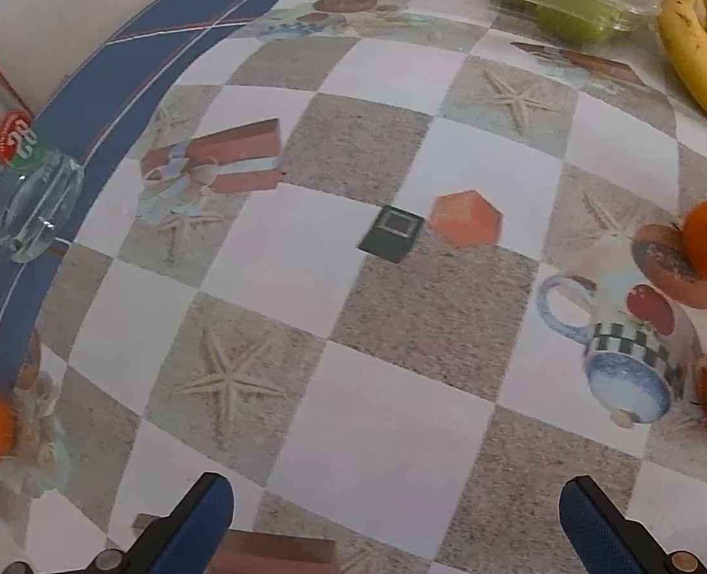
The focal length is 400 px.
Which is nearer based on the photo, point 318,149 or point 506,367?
point 506,367

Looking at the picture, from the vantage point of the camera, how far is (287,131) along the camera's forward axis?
7.75 inches

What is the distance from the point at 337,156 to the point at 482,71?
0.336 feet

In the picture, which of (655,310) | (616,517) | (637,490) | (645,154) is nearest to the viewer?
(616,517)

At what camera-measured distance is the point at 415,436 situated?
13.0 cm

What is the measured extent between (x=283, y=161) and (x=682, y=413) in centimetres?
21.6

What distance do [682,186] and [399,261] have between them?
0.164 m

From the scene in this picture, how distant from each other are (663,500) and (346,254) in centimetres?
16.6

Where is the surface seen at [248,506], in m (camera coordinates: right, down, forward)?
(-0.042, 0.080, 0.128)

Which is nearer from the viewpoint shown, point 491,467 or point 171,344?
point 491,467

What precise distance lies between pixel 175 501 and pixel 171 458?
0.060 feet

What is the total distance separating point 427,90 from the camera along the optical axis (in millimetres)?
194

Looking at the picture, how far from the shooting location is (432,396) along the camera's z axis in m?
0.135

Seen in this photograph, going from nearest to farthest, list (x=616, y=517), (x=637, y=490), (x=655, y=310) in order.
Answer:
1. (x=616, y=517)
2. (x=637, y=490)
3. (x=655, y=310)

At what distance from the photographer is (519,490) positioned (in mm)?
116

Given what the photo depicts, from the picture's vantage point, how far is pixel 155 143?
219 mm

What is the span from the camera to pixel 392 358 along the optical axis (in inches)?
5.63

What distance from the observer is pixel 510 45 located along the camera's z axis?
21.0cm

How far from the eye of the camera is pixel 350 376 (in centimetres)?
14.3

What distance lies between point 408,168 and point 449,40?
0.392ft

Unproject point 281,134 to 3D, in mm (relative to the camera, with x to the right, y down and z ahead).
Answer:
(-39, -82, 197)

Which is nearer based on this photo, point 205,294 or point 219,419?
point 219,419

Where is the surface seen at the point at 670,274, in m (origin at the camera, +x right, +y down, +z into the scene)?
(0.143, -0.013, 0.138)
